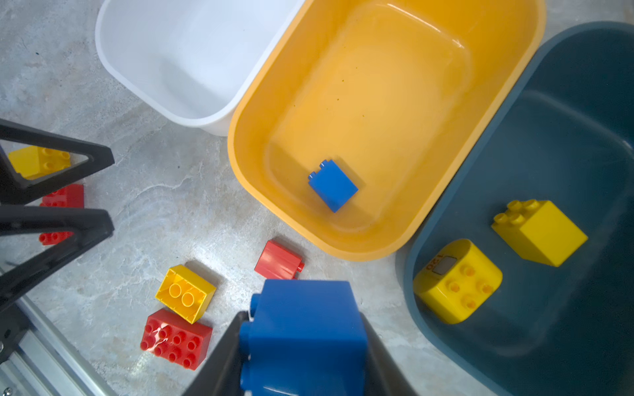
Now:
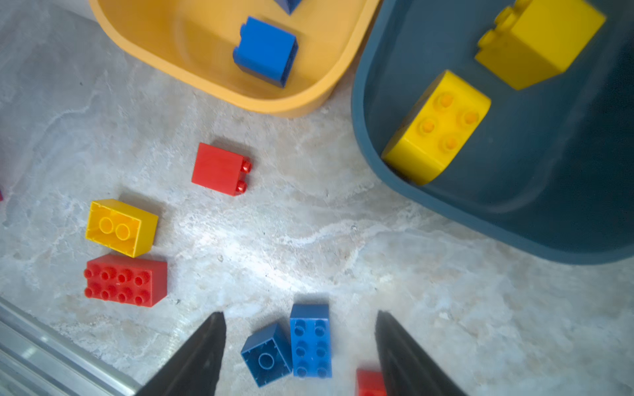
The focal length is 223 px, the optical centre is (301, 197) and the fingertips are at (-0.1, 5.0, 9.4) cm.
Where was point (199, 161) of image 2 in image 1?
[264, 255]
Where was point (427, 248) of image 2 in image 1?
[439, 369]
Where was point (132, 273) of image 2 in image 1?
[186, 336]
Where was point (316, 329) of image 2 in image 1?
out of view
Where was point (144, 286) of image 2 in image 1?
[194, 351]
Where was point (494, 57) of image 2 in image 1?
[507, 234]
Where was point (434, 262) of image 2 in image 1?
[444, 383]
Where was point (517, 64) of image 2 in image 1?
[523, 246]
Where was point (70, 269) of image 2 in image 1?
[125, 314]
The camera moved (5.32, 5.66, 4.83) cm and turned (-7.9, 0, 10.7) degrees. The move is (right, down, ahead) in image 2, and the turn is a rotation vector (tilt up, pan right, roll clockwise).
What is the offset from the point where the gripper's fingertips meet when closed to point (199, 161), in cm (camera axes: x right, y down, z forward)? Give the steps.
Same point in image 1: (264, 255)
Lens distortion: small
With the camera's turn undone = (264, 255) rotated by (7.9, 0, -10.7) degrees = (273, 229)
Disparity in x = 273 − 199 = 74 px
Pixels from centre = 273 − 301 = -28 px
Depth = (focal length × move right − pixels from centre × move ahead) / disparity = (223 × 5.32 − (-28) × 4.83) / 74 = (1186.36 − (-135.24)) / 74 = 1321.6 / 74 = 17.9 cm
Right of the camera ≈ -8.1 cm
Down from the camera ≈ -2.7 cm
Offset = (right, down, depth) − fingertips = (-8.1, -2.7, 17.9) − (-0.1, 5.0, 9.4) = (-8.0, -7.7, 8.5) cm
Between the fingers? no
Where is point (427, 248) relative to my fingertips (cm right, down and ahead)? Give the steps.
Same point in image 1: (439, 369)
Lens distortion: small, but non-square pixels can throw off triangulation
Estimated depth ≈ 17.8 cm
Right of the camera ≈ 10.1 cm
Down from the camera ≈ 3.9 cm
Offset = (right, down, depth) − fingertips = (10.1, 3.9, 17.8) − (-0.1, 5.0, 9.4) = (10.2, -1.1, 8.4) cm
Between the fingers? no
